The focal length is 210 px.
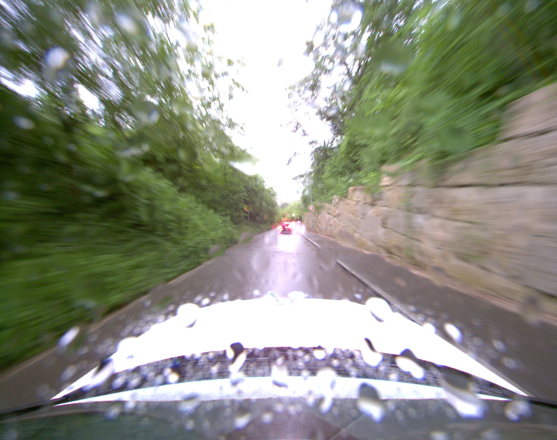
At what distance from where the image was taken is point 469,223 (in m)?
3.93

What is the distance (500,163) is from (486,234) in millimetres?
1207

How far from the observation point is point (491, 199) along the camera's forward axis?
11.8 ft

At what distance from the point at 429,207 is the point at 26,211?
24.4ft

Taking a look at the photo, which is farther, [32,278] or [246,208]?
[246,208]

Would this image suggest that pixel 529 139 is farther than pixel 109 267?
No

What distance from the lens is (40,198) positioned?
350 centimetres

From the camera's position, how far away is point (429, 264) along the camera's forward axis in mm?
5003

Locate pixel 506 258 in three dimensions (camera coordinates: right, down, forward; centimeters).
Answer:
(365, 60, 333)

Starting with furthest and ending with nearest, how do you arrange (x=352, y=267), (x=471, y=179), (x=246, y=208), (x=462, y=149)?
(x=246, y=208)
(x=352, y=267)
(x=462, y=149)
(x=471, y=179)

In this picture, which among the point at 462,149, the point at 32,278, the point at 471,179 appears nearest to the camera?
the point at 32,278

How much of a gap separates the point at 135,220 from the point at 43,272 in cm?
485

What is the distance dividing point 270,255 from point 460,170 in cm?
674

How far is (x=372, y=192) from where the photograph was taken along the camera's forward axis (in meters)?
8.62

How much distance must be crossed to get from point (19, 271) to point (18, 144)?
2.51 meters

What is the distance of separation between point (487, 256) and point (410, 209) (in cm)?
249

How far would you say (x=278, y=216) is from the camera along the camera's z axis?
5602 cm

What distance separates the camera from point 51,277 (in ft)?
9.61

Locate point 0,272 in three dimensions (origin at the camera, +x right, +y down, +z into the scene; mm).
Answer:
(-3894, 725, 3024)

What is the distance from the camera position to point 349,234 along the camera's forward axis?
1101cm

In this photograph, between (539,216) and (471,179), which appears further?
(471,179)

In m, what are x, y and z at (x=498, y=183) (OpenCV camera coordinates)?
(3.71, -0.60, 3.50)

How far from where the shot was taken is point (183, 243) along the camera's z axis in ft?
24.5
